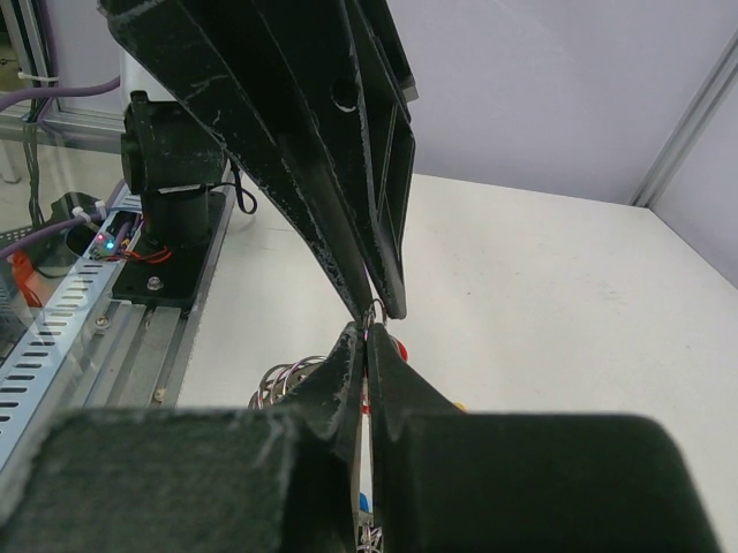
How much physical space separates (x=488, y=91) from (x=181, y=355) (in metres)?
0.603

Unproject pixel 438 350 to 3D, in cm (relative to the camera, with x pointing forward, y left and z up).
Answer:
(42.3, -6.4, -6.7)

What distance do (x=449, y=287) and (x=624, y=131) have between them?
51.5cm

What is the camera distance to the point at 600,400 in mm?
413

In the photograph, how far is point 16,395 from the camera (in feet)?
1.025

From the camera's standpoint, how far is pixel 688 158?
76.2 centimetres

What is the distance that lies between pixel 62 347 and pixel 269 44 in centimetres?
33.1

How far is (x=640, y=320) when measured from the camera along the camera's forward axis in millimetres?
524

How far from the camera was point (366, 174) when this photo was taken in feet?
0.453

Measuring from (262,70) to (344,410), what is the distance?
104 mm

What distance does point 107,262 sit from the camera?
436 mm

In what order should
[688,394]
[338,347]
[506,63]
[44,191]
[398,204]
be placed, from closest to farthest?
[338,347], [398,204], [688,394], [44,191], [506,63]

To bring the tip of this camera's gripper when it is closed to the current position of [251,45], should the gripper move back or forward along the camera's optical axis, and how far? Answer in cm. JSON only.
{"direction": "back", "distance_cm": 2.1}

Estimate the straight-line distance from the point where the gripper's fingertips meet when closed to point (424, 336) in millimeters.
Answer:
293

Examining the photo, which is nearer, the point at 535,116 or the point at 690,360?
the point at 690,360

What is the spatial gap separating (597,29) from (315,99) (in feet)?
2.363

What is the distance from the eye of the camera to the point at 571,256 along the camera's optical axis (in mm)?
614

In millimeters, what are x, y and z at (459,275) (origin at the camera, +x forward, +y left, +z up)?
(526, -104, 4)

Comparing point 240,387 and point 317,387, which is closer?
point 317,387

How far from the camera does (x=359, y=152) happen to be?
0.443 feet

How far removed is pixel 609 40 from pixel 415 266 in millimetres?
490

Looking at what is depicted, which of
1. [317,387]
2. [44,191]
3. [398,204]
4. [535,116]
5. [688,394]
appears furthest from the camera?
[535,116]

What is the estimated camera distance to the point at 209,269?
451 mm

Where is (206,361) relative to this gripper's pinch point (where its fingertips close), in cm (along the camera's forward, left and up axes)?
(21.4, 13.2, -4.9)

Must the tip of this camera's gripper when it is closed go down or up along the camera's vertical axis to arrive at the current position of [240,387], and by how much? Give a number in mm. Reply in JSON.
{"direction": "down", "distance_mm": 67}

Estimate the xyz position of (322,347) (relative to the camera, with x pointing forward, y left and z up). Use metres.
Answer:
(0.397, 0.043, -0.060)

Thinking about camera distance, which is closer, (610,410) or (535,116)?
(610,410)
